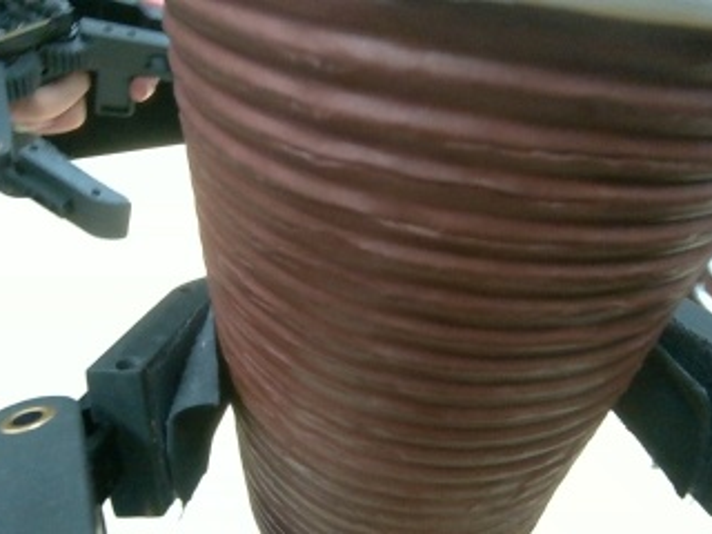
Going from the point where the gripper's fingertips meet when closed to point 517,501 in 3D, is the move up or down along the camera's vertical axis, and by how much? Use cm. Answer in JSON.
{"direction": "down", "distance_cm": 3.0}

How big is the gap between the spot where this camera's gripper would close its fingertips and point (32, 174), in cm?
14.7

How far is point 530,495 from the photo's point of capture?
7.4 centimetres

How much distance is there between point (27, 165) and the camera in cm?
17.3

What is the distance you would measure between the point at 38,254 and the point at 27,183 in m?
0.198

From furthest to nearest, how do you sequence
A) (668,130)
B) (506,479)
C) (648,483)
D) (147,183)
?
(147,183)
(648,483)
(506,479)
(668,130)

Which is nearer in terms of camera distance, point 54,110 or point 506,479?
point 506,479

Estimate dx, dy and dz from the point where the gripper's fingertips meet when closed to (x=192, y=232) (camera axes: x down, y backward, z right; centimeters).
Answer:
(-3.4, -27.1, -14.0)

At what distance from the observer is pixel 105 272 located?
1.082 feet

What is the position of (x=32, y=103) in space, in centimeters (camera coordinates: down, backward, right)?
(-7.2, -21.5, -14.2)

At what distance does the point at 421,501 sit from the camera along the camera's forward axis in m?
0.069

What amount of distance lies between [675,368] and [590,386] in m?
0.023

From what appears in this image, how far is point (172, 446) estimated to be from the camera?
2.68 inches

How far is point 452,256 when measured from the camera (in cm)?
4.5

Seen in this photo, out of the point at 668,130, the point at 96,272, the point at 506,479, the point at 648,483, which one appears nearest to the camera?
the point at 668,130

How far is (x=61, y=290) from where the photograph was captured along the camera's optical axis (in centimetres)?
31.1

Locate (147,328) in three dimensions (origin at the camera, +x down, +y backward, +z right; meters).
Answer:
(0.009, -0.076, -0.032)

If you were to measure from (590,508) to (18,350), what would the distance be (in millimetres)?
297

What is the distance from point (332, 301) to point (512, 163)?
0.076ft

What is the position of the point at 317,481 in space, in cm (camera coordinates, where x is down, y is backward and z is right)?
(3.1, -7.1, -0.6)

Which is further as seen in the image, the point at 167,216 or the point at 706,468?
the point at 167,216

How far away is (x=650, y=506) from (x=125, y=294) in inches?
12.15

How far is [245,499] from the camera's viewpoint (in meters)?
0.203

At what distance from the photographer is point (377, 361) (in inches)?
2.15

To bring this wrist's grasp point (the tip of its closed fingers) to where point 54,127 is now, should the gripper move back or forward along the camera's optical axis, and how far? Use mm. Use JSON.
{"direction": "forward", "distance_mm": 127}

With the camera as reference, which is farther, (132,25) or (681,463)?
(132,25)
